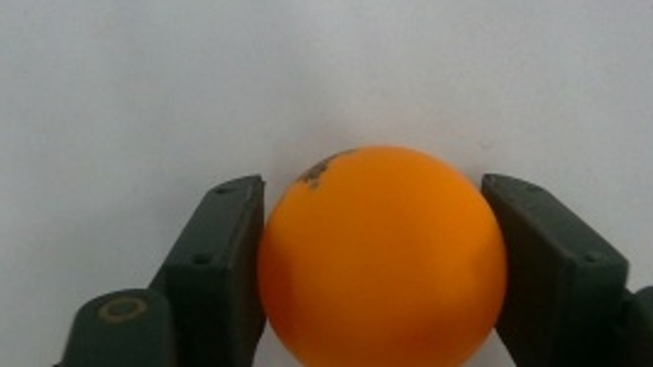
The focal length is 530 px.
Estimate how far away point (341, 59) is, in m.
0.107
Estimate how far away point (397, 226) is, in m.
0.079
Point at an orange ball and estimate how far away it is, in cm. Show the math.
Pixel: (382, 270)
Endpoints: (258, 270), (505, 270)
Apparent span = 505 − 258 = 247 px
True span ≈ 3.9 cm
Depth = focal length × true span / apparent span = 530 × 3.9 / 247 = 8.4 cm
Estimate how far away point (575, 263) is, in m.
0.071
